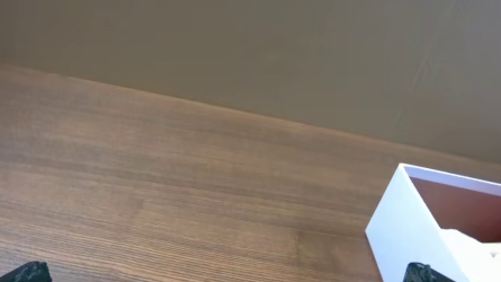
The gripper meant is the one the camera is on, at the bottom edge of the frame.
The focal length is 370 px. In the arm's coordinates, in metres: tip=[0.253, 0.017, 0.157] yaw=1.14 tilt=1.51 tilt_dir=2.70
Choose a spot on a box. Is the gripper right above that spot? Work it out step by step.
Box: pixel (401, 238)
Where the gripper would land: below the picture
Offset right in the picture: about 0.182 m
Offset up in the picture: about 0.179 m
Picture right, in the arm's axes = (cos(yaw), sin(yaw)) = (cos(1.14), sin(1.14)) = (0.418, 0.909)
Picture up, in the arm's axes = (-sin(yaw), cos(yaw)) = (-0.909, 0.418)
Move = offset right * picture right + offset up * picture up = 0.182 * (0.418, 0.909) + 0.179 * (-0.909, 0.418) = (-0.087, 0.240) m
New position = tip + move = (0.253, 0.017) + (-0.087, 0.240) = (0.166, 0.257) m
Distance to move = sqrt((-0.087)^2 + 0.240^2) = 0.255 m
Lined up (within 0.02 m)? 0.255 >= 0.02, so no
